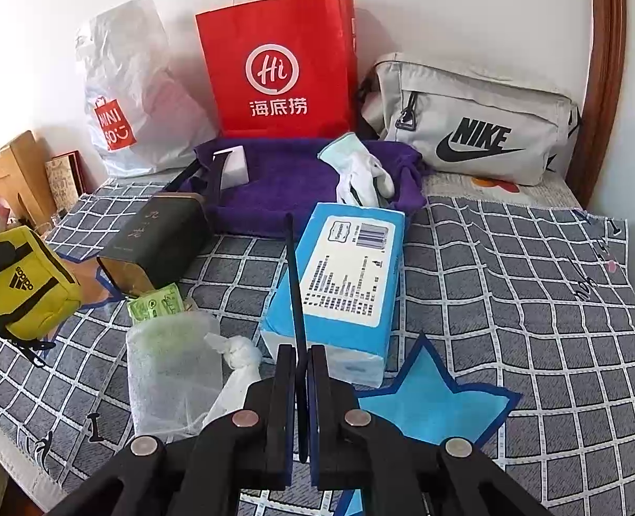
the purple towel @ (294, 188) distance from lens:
448 mm.
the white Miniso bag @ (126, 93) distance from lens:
398 mm.
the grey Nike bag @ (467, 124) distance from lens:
411 mm.
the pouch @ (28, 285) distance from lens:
172 mm.
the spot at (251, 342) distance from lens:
255 mm.
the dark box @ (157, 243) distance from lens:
294 mm.
